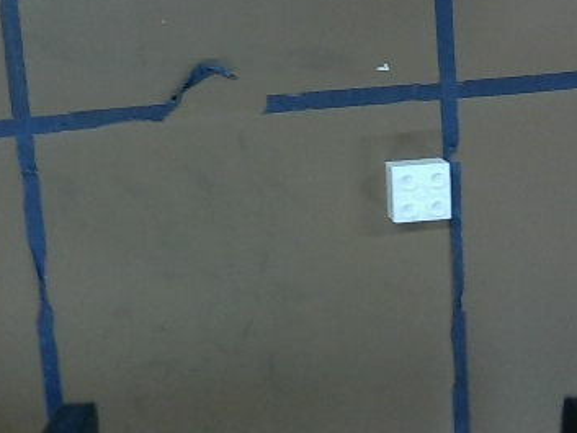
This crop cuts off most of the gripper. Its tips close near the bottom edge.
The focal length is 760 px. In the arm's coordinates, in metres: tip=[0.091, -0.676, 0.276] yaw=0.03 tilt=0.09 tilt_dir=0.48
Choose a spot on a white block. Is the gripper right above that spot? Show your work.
White block: at (417, 182)
Going straight down, the gripper lands at: (253, 213)
Gap right in the picture ≈ 0.089 m
Gap up in the picture ≈ 0.018 m
Picture right, in the arm's axes = (cos(yaw), sin(yaw)) = (cos(0.03), sin(0.03)) = (1.000, 0.030)
Picture up, in the arm's axes = (-sin(yaw), cos(yaw)) = (-0.030, 1.000)
Move = gap right × picture right + gap up × picture up = 0.089 × (1.000, 0.030) + 0.018 × (-0.030, 1.000) = (0.088, 0.021) m
New position = tip + move = (0.091, -0.676) + (0.088, 0.021) = (0.179, -0.655) m
Distance to move = √(0.088² + 0.021²) = 0.090 m
Lined up (within 0.02 m)? 0.090 ≥ 0.02, so no
